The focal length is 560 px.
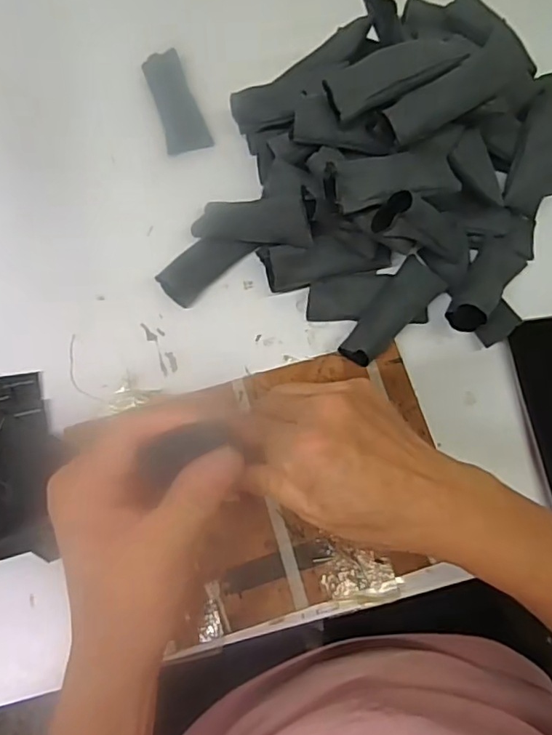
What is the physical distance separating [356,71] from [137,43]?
0.855 feet

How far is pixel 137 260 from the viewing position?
0.49m

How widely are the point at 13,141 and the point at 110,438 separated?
1.419 ft

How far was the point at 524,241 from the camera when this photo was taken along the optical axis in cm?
48.7

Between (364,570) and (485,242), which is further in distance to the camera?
(485,242)

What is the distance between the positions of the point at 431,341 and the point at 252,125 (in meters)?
0.25

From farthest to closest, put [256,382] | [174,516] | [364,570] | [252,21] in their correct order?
[252,21] > [256,382] > [364,570] > [174,516]

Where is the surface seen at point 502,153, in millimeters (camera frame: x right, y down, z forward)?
(201, -191, 490)

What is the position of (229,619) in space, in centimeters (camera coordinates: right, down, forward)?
(-3.3, 17.8, 39.6)

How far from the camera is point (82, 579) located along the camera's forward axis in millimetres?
217

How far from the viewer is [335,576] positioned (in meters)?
0.41

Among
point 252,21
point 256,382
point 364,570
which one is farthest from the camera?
point 252,21

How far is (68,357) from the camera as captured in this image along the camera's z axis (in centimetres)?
46.2

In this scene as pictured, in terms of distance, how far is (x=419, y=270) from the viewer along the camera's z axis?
45.6 centimetres

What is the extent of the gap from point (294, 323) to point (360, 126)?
0.540ft

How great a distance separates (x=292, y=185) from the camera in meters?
0.44

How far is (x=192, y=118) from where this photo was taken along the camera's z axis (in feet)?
1.72

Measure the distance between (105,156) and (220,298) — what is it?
18.3cm

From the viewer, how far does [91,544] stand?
0.21 m

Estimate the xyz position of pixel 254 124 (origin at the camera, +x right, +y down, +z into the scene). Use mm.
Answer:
(-19, -222, 503)

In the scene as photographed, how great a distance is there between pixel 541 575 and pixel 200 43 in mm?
555

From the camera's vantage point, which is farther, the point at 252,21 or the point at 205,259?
the point at 252,21

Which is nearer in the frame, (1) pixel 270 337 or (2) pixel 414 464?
(2) pixel 414 464
